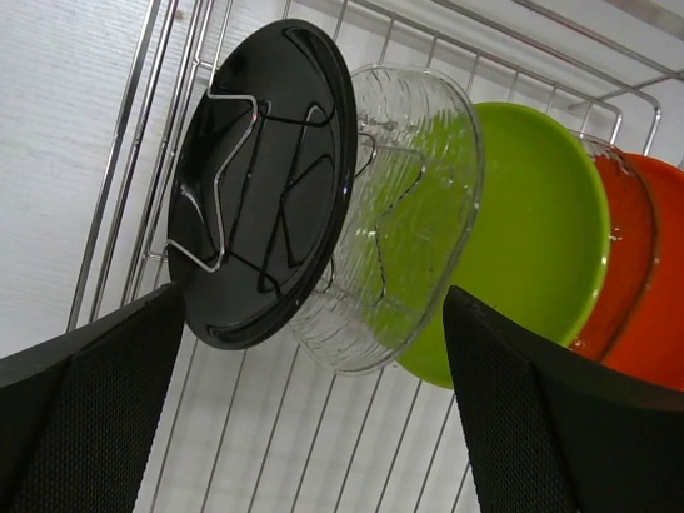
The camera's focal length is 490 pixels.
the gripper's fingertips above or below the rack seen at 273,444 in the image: above
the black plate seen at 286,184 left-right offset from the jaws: 13 millimeters left
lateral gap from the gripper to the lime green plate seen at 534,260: 101 millimeters right
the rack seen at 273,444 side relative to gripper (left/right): left
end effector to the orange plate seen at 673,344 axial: 35 millimeters
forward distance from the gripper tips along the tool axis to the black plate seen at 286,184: 62 millimeters
